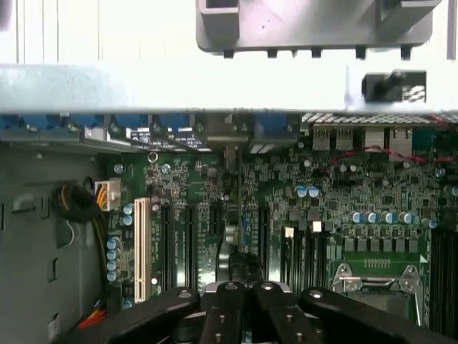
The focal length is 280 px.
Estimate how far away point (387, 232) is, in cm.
23.4
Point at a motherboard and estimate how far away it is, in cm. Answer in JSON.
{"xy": [340, 220], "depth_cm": 23.6}
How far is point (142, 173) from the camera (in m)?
0.243
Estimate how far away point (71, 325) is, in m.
0.207
